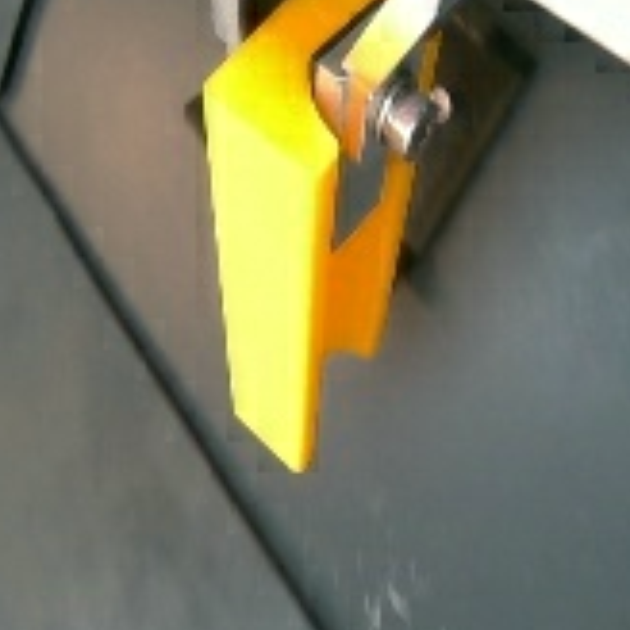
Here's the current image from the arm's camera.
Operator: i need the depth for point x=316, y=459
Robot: 0.316m
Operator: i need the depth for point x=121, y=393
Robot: 0.352m
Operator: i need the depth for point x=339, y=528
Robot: 0.314m
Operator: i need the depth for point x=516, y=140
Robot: 0.251m
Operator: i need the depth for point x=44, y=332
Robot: 0.362m
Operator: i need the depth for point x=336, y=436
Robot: 0.309m
